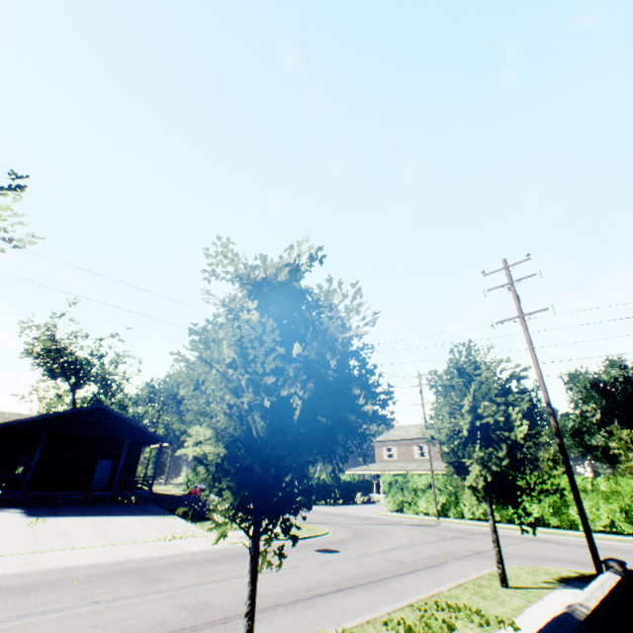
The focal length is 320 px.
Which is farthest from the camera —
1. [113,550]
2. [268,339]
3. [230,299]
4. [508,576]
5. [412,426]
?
[412,426]

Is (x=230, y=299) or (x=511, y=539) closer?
(x=230, y=299)

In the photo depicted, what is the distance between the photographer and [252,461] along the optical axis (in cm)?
483

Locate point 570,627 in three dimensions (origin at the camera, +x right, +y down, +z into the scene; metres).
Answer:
(3.84, 4.71, 4.79)

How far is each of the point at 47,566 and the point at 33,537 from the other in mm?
5242

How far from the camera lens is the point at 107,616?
6.75 meters

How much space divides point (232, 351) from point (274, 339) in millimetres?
748

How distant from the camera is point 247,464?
4.71m

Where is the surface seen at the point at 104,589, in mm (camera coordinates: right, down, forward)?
(-5546, 7149, 8273)

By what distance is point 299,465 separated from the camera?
432 cm

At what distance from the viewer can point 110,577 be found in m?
9.31

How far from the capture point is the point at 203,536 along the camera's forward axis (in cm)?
1595

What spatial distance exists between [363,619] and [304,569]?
185 inches

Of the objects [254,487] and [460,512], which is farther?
[460,512]

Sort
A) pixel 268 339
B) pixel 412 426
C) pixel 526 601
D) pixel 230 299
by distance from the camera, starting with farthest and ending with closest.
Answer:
pixel 412 426, pixel 526 601, pixel 230 299, pixel 268 339

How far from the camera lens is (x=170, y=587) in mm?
8562

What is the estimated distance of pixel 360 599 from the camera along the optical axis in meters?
8.07

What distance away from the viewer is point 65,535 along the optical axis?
14320 mm

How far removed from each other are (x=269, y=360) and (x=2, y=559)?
14.0 metres

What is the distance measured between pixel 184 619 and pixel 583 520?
1195 cm

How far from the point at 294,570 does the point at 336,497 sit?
33.9 m

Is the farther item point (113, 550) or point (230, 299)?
point (113, 550)

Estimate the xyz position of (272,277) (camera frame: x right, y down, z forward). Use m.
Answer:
(-0.91, -0.81, 6.54)
